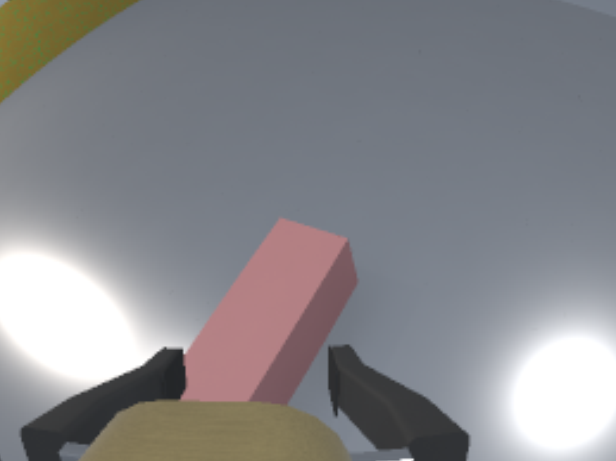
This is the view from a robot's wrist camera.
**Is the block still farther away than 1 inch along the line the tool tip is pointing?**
Yes.

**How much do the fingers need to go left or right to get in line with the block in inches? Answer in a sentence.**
The left/right displacement of the block relative to the tool tip is 0.2 inches right.

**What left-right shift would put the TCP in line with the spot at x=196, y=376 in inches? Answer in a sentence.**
To be in line with the spot at x=196, y=376, the fingertips should slide 1.6 inches left.

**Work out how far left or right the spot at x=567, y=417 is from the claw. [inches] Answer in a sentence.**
I need to move sideways to line up with the spot at x=567, y=417, and the move is 7.5 inches right.

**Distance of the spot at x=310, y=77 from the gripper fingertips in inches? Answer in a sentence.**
From the fingertips, the distance to the spot at x=310, y=77 comes to 17.2 inches.

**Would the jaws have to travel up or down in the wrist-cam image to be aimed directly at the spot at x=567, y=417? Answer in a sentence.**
Pointing the TCP at the spot at x=567, y=417 means moving it in the image down.

